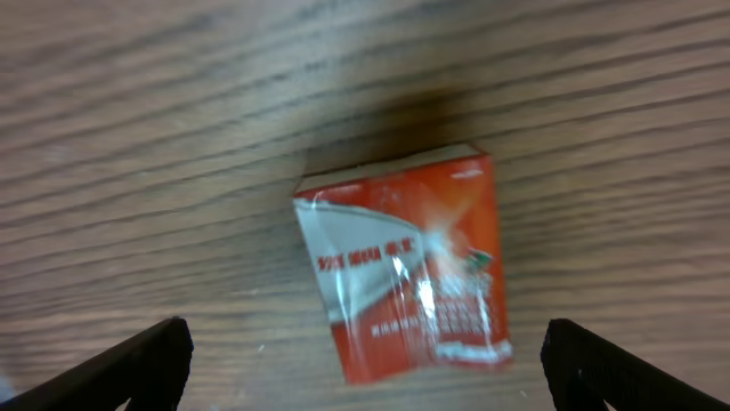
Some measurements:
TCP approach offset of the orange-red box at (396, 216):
4.3 cm
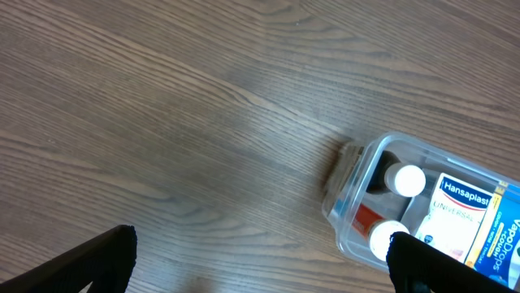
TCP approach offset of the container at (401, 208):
22.1 cm
